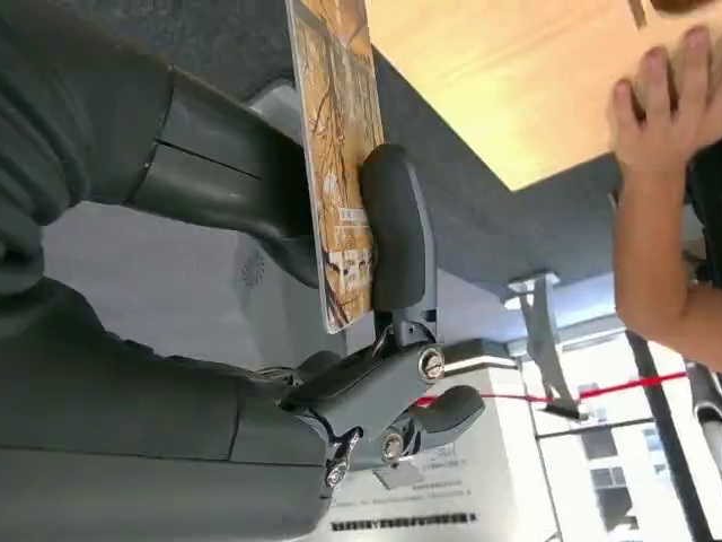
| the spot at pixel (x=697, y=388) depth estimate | 1.69 m |
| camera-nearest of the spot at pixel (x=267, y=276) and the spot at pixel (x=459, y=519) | The spot at pixel (x=267, y=276) |
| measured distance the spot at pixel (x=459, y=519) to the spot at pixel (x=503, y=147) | 5.32 m |
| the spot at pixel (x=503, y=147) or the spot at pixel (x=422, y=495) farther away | The spot at pixel (x=422, y=495) |
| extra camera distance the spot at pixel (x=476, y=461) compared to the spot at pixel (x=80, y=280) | 2.53 m |
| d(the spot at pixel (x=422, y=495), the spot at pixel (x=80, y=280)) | 4.19 m |
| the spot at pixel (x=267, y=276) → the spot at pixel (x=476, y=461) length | 4.55 m |
